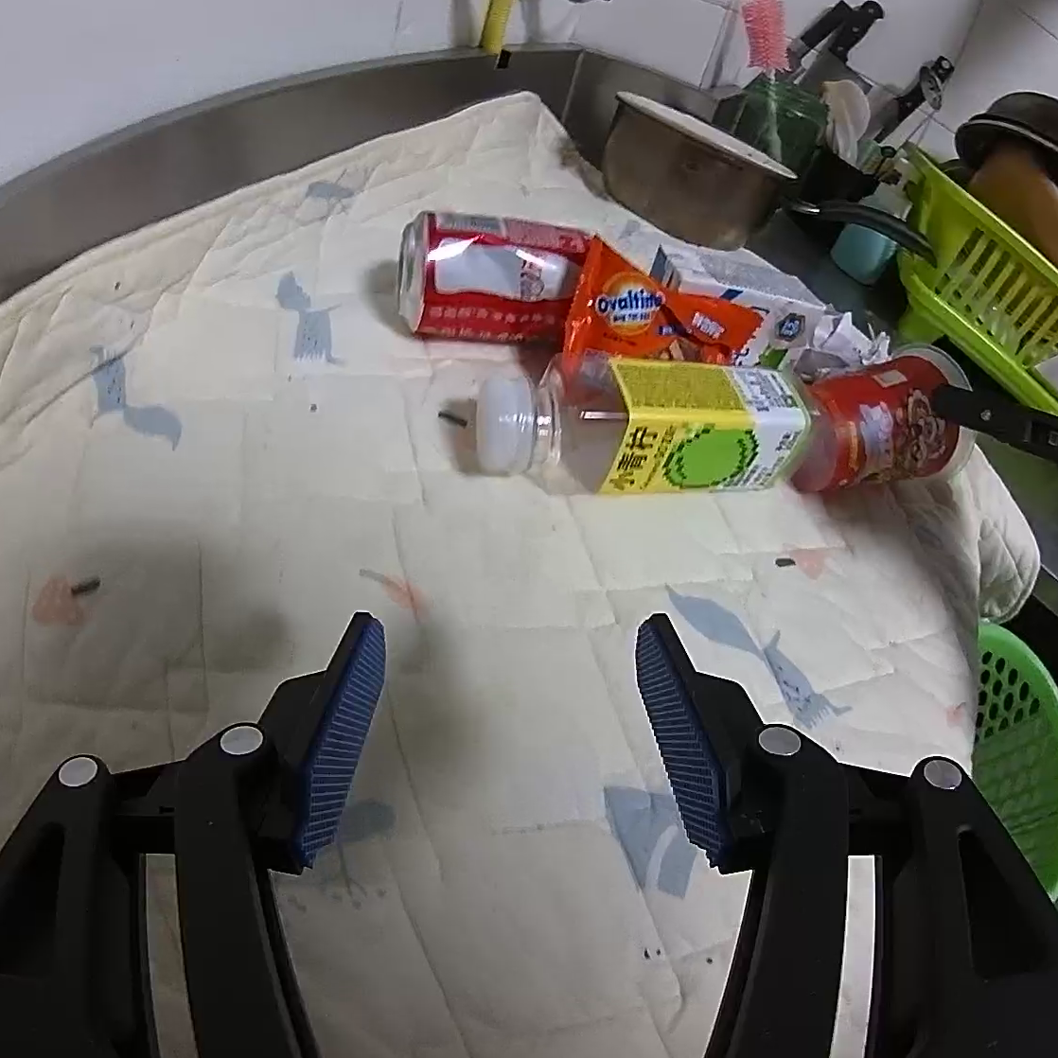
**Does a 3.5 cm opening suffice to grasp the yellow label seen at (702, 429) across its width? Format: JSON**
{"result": false}

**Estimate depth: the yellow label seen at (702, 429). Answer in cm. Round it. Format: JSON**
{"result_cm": 24}

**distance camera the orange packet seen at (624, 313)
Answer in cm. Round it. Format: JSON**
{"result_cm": 27}

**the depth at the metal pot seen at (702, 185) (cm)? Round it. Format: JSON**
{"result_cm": 43}

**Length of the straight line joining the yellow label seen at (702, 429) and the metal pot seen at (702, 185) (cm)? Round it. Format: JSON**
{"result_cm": 30}

